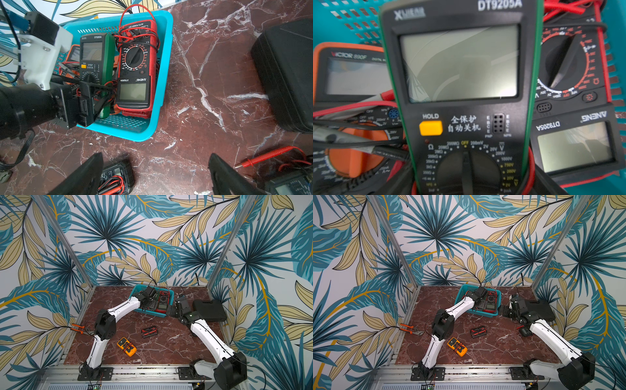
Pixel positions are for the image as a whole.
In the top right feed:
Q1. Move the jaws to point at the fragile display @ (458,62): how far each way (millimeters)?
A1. Left by 5 mm, up by 78 mm.

